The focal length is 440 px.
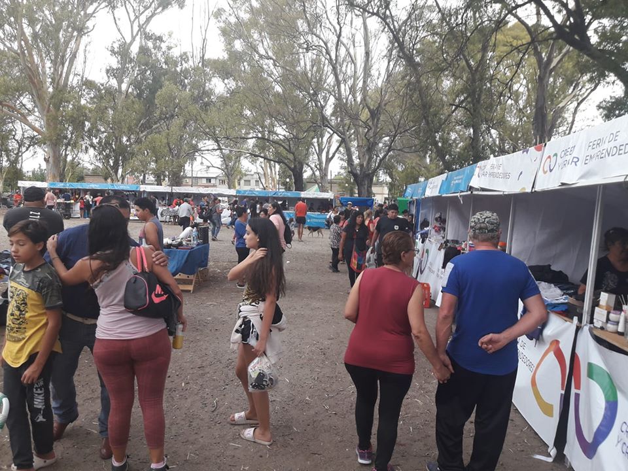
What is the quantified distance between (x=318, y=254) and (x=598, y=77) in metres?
9.48

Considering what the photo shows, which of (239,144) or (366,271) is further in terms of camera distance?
(239,144)

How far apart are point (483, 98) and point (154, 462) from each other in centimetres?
1544

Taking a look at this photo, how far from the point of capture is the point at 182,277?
336 inches

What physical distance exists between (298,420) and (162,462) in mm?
1326

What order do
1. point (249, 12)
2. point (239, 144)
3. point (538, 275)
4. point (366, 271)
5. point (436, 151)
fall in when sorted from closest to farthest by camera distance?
point (366, 271), point (538, 275), point (436, 151), point (249, 12), point (239, 144)

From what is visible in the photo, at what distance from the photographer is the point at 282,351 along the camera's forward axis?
17.8 feet

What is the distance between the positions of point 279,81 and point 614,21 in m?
15.4

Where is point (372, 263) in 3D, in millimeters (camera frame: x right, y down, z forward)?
(1146, 557, 8648)

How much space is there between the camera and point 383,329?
265 centimetres

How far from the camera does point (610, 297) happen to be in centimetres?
314

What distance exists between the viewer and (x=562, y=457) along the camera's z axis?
3270 mm

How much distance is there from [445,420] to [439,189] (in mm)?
6989

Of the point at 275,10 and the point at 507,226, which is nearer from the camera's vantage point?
the point at 507,226

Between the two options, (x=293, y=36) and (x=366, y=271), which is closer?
(x=366, y=271)

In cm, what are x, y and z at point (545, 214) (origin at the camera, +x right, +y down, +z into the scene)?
(340, -30, 648)

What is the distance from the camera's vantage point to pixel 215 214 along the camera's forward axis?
1883 cm

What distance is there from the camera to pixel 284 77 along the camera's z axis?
21906mm

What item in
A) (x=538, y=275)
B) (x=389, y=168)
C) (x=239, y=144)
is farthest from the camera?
(x=389, y=168)

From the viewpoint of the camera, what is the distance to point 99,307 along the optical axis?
294cm

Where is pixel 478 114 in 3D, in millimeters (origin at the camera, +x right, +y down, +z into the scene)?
(5363, -3935, 14398)

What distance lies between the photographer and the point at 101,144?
3319cm

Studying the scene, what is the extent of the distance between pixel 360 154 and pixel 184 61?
72.9ft
